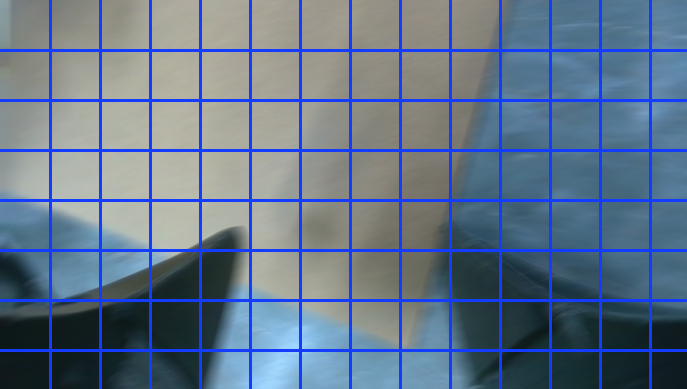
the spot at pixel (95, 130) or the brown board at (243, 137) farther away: The spot at pixel (95, 130).
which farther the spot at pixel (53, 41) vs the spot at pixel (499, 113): The spot at pixel (53, 41).
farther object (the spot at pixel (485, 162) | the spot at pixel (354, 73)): The spot at pixel (354, 73).
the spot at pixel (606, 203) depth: 12.5 centimetres.
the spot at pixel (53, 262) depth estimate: 31.5 centimetres.
